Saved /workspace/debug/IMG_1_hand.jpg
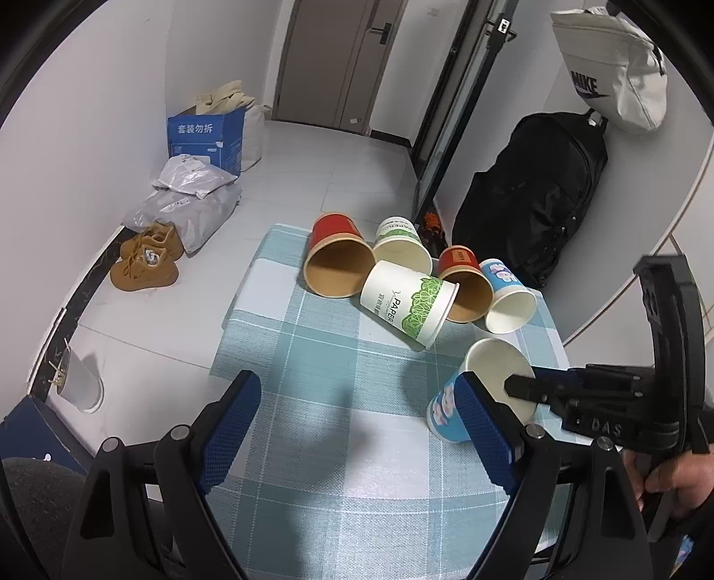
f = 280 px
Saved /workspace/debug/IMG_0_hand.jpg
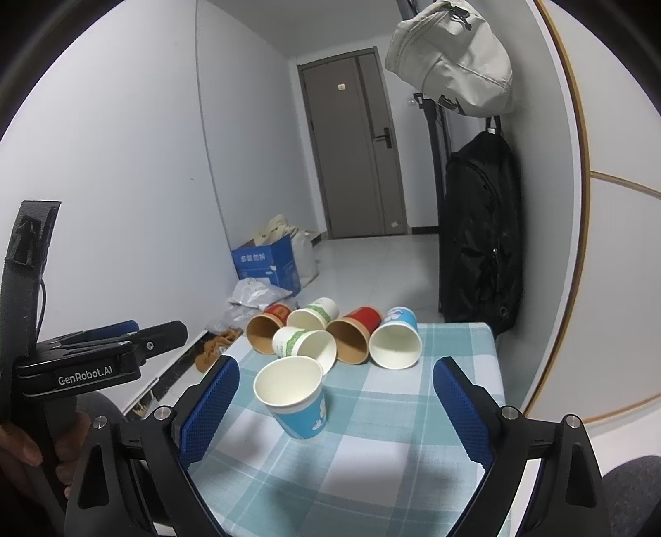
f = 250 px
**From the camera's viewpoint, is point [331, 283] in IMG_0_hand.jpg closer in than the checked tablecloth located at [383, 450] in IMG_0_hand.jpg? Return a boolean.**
False

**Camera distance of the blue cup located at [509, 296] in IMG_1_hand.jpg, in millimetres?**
295 millimeters

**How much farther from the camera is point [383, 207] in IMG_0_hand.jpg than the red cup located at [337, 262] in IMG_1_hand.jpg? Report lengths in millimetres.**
2103 millimeters

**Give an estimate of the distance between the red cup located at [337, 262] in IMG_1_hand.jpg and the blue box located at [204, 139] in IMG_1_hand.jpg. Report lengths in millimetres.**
987 millimeters

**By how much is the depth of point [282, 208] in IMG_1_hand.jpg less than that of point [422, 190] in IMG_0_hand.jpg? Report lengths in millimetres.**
1119 millimeters

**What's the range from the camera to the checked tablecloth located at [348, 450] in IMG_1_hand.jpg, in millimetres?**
189 millimeters

